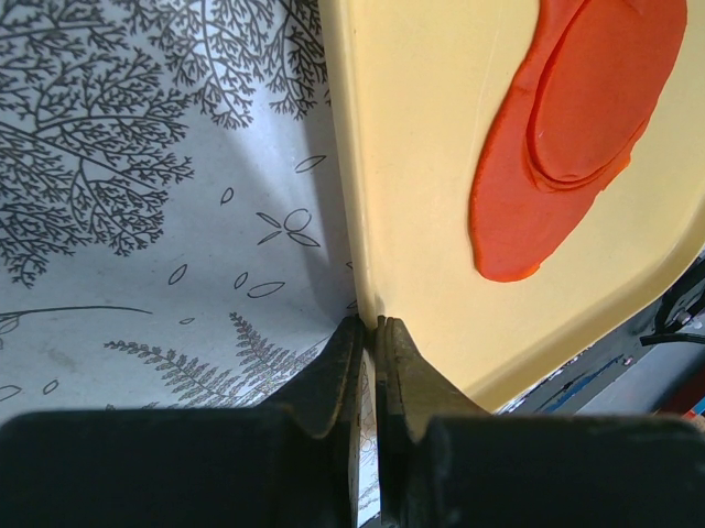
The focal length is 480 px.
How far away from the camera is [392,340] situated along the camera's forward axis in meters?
0.115

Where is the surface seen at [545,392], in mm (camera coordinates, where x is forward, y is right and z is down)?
(319, 135, 89)

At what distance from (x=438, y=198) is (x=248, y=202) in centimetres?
5.5

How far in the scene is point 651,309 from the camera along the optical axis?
0.333 meters

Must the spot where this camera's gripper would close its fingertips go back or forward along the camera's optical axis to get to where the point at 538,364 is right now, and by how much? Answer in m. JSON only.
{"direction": "forward", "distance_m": 0.097}

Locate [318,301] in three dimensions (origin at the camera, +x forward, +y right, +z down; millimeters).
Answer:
(137, -9, 11)

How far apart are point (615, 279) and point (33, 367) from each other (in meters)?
0.262

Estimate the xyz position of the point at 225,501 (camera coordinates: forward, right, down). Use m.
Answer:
(0.030, -0.008, 0.015)

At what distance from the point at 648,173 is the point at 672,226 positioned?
0.260 ft

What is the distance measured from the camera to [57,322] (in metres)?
0.099

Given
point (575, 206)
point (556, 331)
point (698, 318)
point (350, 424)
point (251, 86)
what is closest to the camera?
point (350, 424)

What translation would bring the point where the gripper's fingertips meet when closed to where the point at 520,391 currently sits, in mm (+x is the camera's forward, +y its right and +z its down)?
(93, 81, 46)

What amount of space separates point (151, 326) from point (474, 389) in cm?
16.7

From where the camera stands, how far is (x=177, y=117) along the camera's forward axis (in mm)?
86

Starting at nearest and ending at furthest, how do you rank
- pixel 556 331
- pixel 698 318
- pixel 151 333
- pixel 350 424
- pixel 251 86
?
pixel 350 424 < pixel 251 86 < pixel 151 333 < pixel 556 331 < pixel 698 318

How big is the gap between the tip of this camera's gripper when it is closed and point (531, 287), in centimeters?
8.8

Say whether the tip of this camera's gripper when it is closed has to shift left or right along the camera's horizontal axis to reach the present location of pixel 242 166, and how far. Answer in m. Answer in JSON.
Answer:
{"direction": "left", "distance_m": 0.030}

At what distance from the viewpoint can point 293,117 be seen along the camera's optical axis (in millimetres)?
98

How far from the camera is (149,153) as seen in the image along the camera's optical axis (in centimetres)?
8.8

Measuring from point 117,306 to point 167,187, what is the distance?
0.030m

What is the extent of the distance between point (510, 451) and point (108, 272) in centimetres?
9.0

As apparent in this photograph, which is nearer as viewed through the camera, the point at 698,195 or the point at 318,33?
the point at 318,33

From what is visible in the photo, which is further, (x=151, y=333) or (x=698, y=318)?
(x=698, y=318)

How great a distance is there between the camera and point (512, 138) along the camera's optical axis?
0.132 metres

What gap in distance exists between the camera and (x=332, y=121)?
103 millimetres

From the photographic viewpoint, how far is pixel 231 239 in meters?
0.108

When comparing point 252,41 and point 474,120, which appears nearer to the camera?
point 252,41
